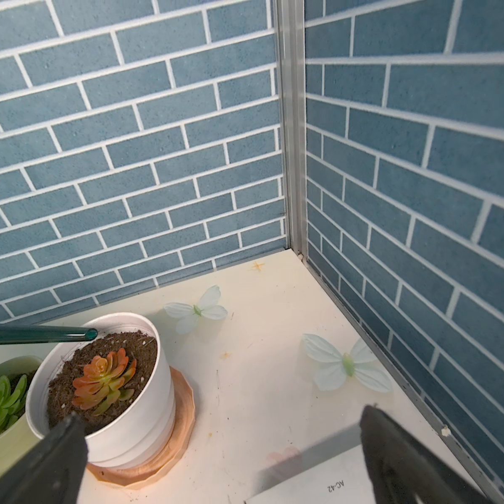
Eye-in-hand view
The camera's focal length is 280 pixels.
The terracotta saucer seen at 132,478 has a depth from the camera of 30.1 centimeters.
Your fingertips get to the white pot seen at 126,443 if you move the hand 8.3 centimeters to the left, 16.4 centimeters down and 9.7 centimeters forward.
To center on the terracotta saucer, the arm must translate left.
For the fingertips to be even with the succulent seen at 101,382, the arm must advance 13.6 centimeters.
